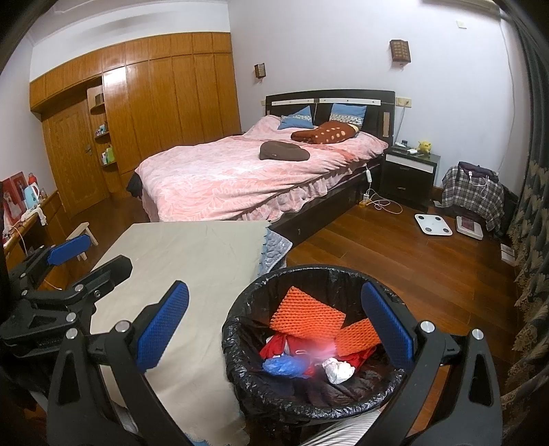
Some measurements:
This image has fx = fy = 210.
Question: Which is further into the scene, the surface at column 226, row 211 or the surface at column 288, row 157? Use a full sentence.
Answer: Of the pair the surface at column 226, row 211 and the surface at column 288, row 157, the one farther out is the surface at column 288, row 157.

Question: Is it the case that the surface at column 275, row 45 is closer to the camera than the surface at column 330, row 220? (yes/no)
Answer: no

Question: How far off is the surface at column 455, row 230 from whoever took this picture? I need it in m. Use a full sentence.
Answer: Relative to the camera, the surface at column 455, row 230 sits at a depth of 1.22m.

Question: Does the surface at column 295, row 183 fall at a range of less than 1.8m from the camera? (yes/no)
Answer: yes

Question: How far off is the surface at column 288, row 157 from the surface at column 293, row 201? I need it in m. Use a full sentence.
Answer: The 3D distance between the surface at column 293, row 201 and the surface at column 288, row 157 comes to 0.28m.

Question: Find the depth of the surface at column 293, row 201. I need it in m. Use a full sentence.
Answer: The depth of the surface at column 293, row 201 is 1.19m.

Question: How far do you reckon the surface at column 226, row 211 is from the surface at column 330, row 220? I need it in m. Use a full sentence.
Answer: Between the surface at column 226, row 211 and the surface at column 330, row 220, the distance is 0.85m.

